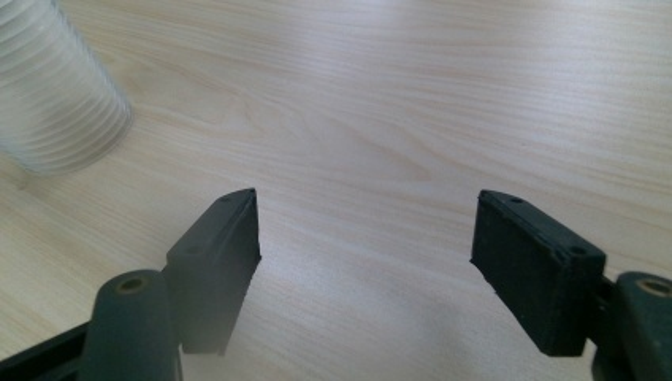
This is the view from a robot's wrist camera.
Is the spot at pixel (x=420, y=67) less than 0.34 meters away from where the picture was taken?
Yes.
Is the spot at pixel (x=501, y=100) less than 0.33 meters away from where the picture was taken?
Yes.
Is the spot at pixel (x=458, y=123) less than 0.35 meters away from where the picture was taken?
Yes.
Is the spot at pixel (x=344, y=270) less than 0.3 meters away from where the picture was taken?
Yes.
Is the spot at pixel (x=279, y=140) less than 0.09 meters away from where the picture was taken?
No.
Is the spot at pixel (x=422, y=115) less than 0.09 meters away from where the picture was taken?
No.
